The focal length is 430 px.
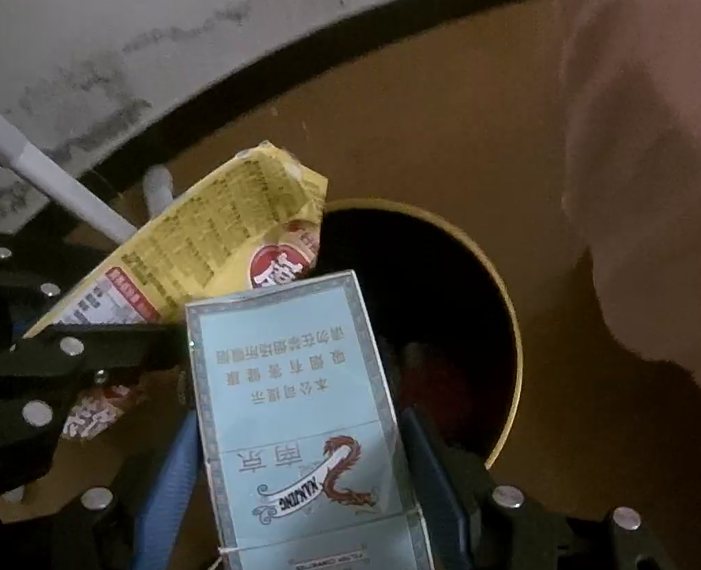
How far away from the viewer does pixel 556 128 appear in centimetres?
57.8

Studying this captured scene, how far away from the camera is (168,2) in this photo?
588 mm

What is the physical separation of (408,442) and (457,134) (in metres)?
0.617

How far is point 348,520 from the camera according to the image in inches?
3.95

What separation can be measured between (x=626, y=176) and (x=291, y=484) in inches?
11.21

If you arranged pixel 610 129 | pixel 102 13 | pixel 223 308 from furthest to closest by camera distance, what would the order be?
pixel 102 13
pixel 610 129
pixel 223 308

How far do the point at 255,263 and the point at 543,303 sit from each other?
0.416 meters

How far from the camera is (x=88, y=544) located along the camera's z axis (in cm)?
5.3

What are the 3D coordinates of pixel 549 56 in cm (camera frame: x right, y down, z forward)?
(38.5, -42.9, 65.1)

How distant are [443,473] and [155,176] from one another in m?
0.873

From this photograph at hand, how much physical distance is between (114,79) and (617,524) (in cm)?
90.3

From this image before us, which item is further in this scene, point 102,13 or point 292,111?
point 292,111

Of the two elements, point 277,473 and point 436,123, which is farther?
point 436,123

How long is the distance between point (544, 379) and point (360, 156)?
0.442 meters

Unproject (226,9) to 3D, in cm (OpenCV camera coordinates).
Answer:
(-21.3, -52.5, 65.1)

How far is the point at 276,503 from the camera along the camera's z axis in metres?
0.100

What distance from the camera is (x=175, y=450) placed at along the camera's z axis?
8.7 centimetres

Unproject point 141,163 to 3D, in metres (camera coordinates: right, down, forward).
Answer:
(-0.461, -0.283, 0.843)

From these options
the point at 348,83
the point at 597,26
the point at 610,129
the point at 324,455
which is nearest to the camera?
the point at 324,455

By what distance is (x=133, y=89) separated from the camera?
0.698 meters

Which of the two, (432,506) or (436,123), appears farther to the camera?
(436,123)

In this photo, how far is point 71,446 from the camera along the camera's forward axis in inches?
23.34

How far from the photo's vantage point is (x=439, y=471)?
0.284 feet
